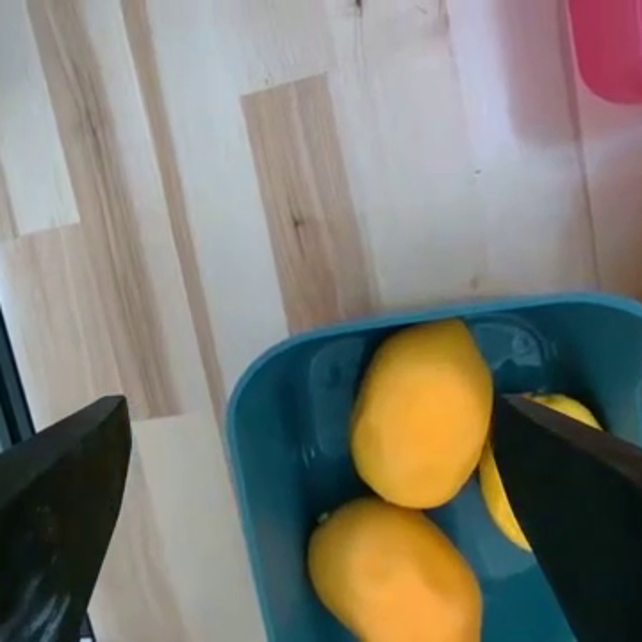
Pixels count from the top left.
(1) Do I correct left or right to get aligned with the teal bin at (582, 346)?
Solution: right
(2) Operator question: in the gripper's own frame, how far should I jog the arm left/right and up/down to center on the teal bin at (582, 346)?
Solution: 0.113 m to the right, 0.030 m down
